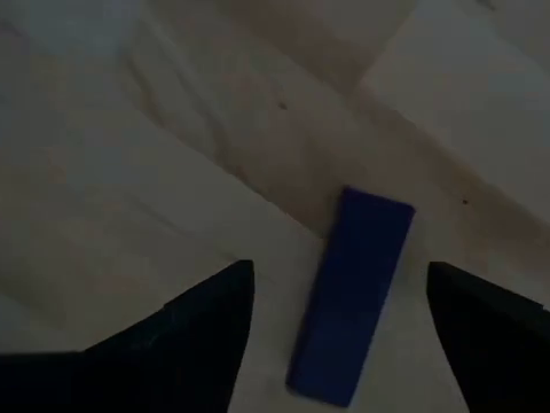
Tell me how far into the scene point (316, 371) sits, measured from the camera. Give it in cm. approx. 13.8 cm
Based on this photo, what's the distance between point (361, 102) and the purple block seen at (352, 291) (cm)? approx. 6.8 cm
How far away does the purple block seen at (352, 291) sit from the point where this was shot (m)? approx. 0.133 m
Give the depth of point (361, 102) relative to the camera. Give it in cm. approx. 13.2 cm
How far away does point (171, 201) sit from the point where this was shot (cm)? approx. 14.7 cm
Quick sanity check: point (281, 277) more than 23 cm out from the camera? no
